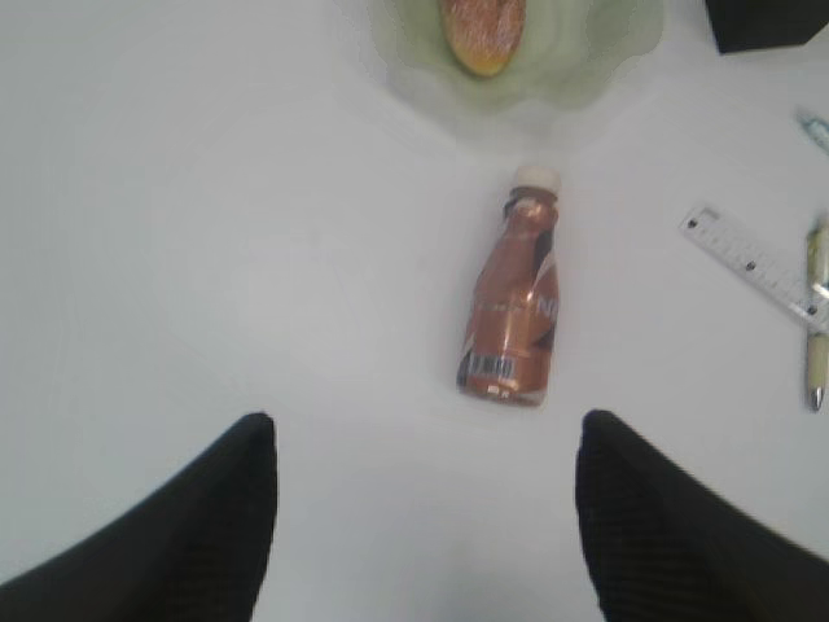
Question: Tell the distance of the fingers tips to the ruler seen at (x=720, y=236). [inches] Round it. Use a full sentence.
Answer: From the fingertips, the distance to the ruler seen at (x=720, y=236) comes to 16 inches.

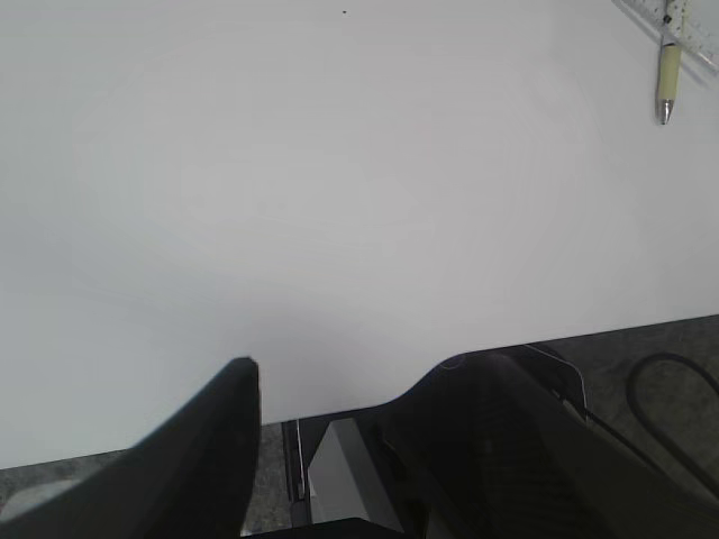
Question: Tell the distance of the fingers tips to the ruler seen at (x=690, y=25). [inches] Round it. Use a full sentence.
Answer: From the fingertips, the distance to the ruler seen at (x=690, y=25) comes to 15 inches.

